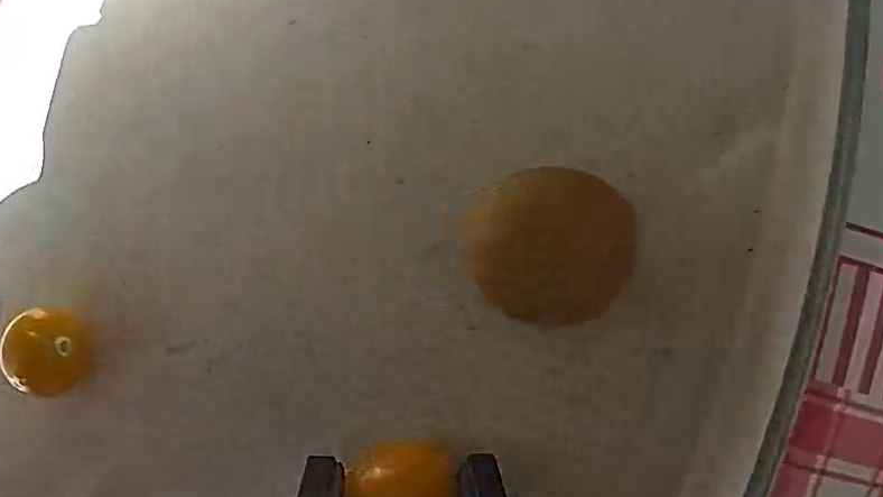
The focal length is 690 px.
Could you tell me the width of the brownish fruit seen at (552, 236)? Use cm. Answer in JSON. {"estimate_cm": 2.7}
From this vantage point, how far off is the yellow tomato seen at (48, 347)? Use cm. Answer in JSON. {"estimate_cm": 13.3}
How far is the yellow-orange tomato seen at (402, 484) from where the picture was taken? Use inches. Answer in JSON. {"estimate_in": 4.5}
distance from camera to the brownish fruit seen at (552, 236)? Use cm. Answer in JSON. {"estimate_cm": 10.3}
